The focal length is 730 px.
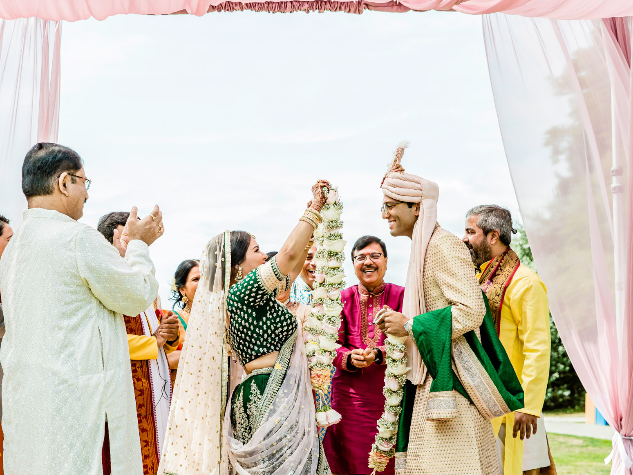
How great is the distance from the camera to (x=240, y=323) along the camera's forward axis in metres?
3.26

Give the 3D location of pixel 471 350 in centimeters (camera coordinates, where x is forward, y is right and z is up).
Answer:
(319, 67, -49)

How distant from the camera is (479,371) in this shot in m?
3.15

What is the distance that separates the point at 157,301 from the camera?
4.26 meters

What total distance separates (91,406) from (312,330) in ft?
4.18

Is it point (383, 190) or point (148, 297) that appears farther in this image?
point (383, 190)

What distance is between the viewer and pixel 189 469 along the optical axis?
3.22 m

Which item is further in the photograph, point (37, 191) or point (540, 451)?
point (540, 451)

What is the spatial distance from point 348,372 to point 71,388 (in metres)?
2.17

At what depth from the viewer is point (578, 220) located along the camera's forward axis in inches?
177

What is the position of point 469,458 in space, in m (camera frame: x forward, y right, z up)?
(3.07, 0.63, -0.92)

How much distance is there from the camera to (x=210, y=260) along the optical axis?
11.1ft

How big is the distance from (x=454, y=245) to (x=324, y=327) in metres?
0.70

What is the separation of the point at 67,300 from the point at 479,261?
8.38 ft

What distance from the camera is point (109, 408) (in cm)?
248

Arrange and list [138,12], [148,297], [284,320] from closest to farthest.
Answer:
[148,297]
[284,320]
[138,12]

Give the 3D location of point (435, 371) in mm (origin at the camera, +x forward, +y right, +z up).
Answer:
(3128, 504, -568)

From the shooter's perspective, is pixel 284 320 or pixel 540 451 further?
pixel 540 451

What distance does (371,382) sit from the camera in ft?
14.1

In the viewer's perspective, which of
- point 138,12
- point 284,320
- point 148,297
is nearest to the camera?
point 148,297

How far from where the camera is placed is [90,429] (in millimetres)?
2435

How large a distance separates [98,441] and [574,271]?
3092mm

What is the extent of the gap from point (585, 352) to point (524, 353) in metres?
0.62
